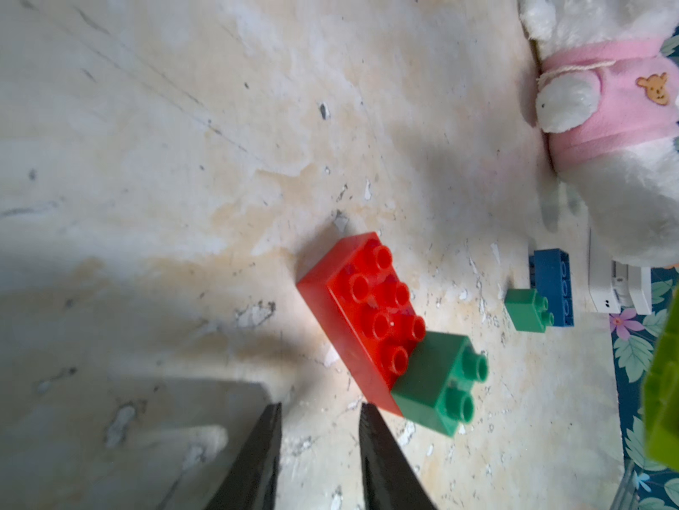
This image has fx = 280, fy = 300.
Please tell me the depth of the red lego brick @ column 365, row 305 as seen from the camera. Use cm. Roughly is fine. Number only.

10

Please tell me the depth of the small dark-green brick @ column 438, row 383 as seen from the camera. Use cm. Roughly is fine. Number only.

10

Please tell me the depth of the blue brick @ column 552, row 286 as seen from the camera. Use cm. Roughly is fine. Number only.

25

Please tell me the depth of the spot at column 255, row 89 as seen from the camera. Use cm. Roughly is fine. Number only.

10

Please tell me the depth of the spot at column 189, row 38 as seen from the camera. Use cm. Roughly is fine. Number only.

9

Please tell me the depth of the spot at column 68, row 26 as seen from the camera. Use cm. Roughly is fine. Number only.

7

